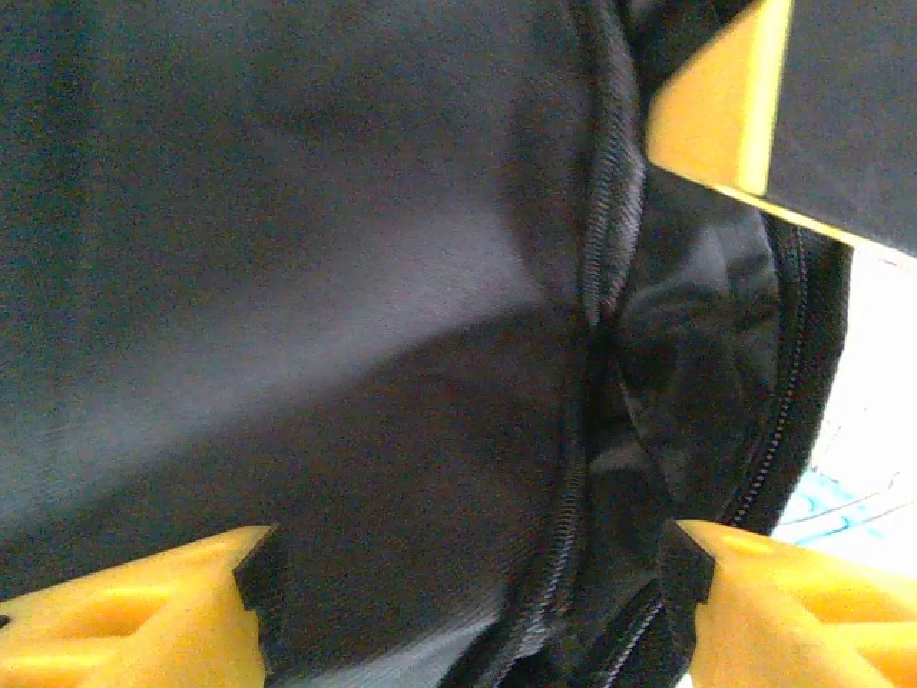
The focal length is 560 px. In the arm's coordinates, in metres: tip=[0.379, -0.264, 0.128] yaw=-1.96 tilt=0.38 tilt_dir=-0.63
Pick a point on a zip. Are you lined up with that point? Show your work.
Zip: at (747, 505)
Spot straight below the gripper: (456, 473)
Error right in the image ≈ 0.062 m
Error up in the image ≈ -0.005 m
Image right, in the arm's axes = (cos(yaw), sin(yaw)) = (cos(-1.96), sin(-1.96)) = (-0.379, -0.925)
Image up, in the arm's axes = (-sin(yaw), cos(yaw)) = (0.925, -0.379)
Move = error right × image right + error up × image up = 0.062 × (-0.379, -0.925) + (-0.005) × (0.925, -0.379) = (-0.028, -0.055) m
New position = tip + move = (0.379, -0.264) + (-0.028, -0.055) = (0.351, -0.319) m
Distance to move = √((-0.028)² + (-0.055)²) = 0.062 m
Lined up (within 0.02 m)? 0.062 ≥ 0.02, so no
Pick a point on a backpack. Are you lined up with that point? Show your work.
Backpack: at (358, 283)
Spot straight below the gripper: (456, 473)
Error right in the image ≈ -0.022 m
Error up in the image ≈ 0.046 m
Image right, in the arm's axes = (cos(yaw), sin(yaw)) = (cos(-1.96), sin(-1.96)) = (-0.379, -0.925)
Image up, in the arm's axes = (-sin(yaw), cos(yaw)) = (0.925, -0.379)
Move = error right × image right + error up × image up = -0.022 × (-0.379, -0.925) + 0.046 × (0.925, -0.379) = (0.051, 0.003) m
New position = tip + move = (0.379, -0.264) + (0.051, 0.003) = (0.430, -0.261) m
Distance to move = √(0.051² + 0.003²) = 0.051 m
Lined up (within 0.02 m)? 0.051 ≥ 0.02, so no
